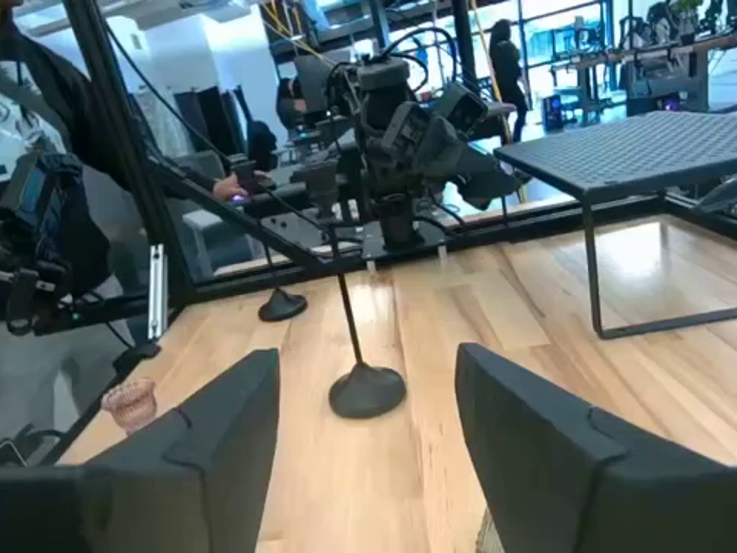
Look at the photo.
1. Pixel <687, 398> and pixel <598, 189>: distance?
A. 0.167 m B. 0.051 m C. 0.093 m D. 0.302 m
A
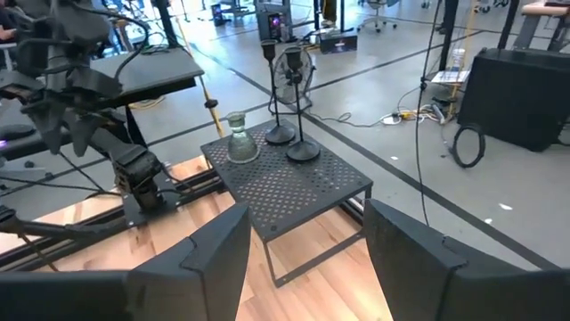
2. Pixel <262, 80> and pixel <169, 53>: distance?
A. 4.057 m B. 7.054 m C. 2.333 m D. 1.342 m
C
